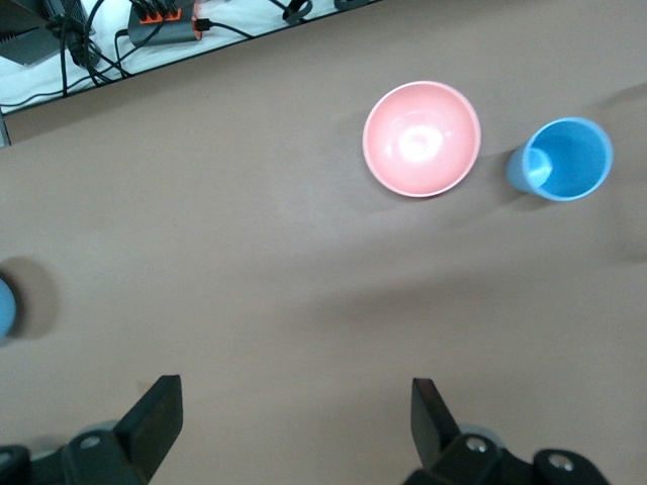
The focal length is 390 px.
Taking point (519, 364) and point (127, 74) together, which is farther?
point (127, 74)

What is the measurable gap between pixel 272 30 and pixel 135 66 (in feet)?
0.675

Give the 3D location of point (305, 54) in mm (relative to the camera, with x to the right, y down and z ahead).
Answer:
(-27, -257, 525)

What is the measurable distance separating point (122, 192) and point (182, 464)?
0.432 m

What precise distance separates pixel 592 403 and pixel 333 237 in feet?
1.354

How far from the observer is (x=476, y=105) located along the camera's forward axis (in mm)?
503

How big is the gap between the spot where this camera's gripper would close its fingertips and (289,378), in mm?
432

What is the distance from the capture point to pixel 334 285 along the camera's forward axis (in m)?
0.550

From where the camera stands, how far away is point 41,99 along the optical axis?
58.3cm

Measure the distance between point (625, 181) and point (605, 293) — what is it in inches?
5.70

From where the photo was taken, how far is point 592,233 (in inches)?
19.63

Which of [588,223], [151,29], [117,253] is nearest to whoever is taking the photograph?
[588,223]

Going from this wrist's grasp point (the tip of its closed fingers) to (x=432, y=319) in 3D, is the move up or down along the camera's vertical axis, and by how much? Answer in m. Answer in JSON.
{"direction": "down", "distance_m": 0.044}

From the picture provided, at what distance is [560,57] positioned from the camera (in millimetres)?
484

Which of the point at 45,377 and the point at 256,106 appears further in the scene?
the point at 45,377

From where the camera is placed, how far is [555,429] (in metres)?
0.527

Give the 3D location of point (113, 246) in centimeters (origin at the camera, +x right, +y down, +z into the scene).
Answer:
(-32.2, 0.3, 59.0)

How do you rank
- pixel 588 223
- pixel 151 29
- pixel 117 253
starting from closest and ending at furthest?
1. pixel 588 223
2. pixel 151 29
3. pixel 117 253

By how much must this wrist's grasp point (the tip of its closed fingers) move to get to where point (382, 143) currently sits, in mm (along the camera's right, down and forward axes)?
(83, -188, 336)

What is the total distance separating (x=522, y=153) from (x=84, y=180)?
599 mm

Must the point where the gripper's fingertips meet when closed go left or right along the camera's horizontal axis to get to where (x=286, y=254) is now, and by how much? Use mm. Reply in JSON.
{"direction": "left", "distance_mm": 45}

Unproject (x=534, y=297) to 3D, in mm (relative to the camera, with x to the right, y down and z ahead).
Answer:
(276, 71, 515)

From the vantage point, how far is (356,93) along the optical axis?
1.711 ft

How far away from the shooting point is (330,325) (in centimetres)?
55.6

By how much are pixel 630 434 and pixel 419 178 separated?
44.1 cm

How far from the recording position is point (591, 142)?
408mm
